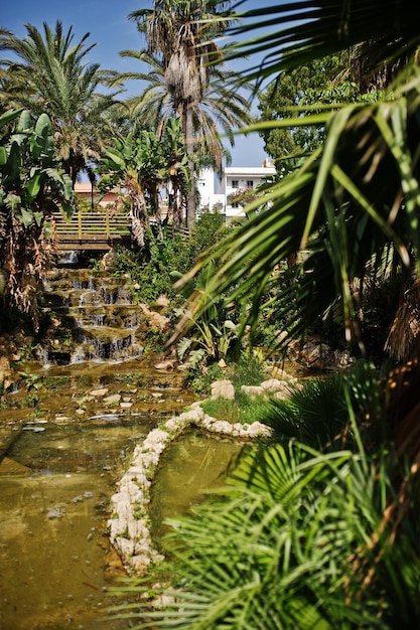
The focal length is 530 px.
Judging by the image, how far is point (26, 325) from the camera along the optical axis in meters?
14.8

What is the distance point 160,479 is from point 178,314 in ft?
21.2

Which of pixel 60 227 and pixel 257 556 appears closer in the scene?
pixel 257 556

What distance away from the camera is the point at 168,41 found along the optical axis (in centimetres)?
2050

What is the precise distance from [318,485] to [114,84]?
24904 millimetres

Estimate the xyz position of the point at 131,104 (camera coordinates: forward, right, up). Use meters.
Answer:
(25.95, -3.83, 10.30)

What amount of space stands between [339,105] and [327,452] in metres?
1.69

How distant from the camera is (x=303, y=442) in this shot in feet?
9.84

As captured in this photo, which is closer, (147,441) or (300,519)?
(300,519)

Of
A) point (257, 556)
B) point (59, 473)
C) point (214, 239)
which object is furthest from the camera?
point (214, 239)

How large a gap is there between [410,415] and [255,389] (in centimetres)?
820

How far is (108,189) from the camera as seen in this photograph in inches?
800

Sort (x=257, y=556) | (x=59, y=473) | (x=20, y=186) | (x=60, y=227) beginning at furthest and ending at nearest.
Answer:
1. (x=60, y=227)
2. (x=20, y=186)
3. (x=59, y=473)
4. (x=257, y=556)

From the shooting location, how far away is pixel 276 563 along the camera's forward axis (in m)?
1.96

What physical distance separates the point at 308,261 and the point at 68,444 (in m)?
7.28

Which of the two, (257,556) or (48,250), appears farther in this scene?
(48,250)

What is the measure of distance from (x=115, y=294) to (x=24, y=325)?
441cm

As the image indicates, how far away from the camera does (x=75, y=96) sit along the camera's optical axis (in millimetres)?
25078

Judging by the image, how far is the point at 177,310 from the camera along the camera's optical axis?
13.5 meters

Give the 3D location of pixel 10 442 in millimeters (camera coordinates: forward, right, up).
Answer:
(9125, -3422, -2186)

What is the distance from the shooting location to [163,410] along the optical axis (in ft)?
35.9

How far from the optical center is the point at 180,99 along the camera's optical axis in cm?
2142

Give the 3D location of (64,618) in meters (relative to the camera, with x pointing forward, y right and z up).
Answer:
(4.19, -1.14, -2.39)
